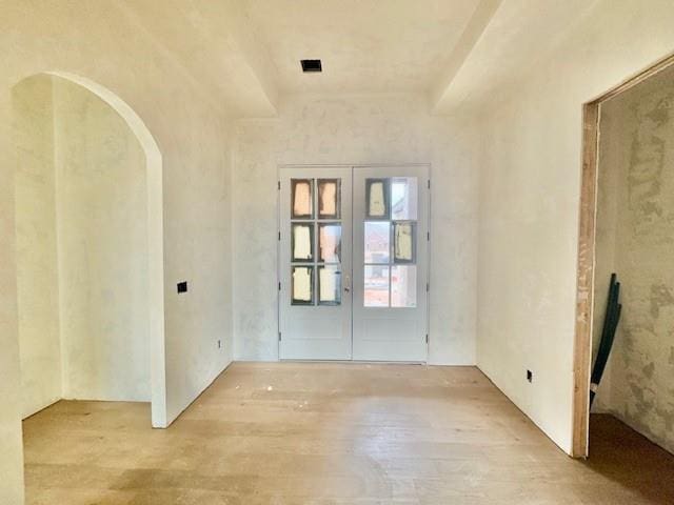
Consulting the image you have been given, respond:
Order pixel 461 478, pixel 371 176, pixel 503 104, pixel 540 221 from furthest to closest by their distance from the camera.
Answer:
pixel 371 176, pixel 503 104, pixel 540 221, pixel 461 478

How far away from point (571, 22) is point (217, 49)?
7.99 feet

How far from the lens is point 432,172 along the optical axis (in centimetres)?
381

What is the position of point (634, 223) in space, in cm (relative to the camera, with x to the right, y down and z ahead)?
(237, -23, 259)

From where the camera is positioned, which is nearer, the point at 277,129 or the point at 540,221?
the point at 540,221

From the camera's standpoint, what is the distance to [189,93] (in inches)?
112

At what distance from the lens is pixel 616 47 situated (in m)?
1.82

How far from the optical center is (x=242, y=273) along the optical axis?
13.1 feet

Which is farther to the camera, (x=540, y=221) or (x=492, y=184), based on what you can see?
(x=492, y=184)

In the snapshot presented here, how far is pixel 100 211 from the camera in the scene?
9.50 ft

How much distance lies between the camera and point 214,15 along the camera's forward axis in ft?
6.77

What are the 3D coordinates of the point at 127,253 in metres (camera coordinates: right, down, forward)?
(-1.87, 0.00, 2.91)

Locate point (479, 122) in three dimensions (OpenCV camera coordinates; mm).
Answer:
(1649, -1503, 3754)

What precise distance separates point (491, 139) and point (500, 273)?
1433 millimetres

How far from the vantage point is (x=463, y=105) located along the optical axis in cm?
348

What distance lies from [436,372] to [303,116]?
11.0ft

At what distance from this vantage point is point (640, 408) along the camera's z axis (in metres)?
2.52

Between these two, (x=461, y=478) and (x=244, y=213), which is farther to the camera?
(x=244, y=213)

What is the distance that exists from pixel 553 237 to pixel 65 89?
4.21 metres

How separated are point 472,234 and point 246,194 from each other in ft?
8.99

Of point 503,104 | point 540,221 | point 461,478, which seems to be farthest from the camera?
point 503,104

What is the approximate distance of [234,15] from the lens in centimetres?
222

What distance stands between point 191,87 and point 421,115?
97.0 inches
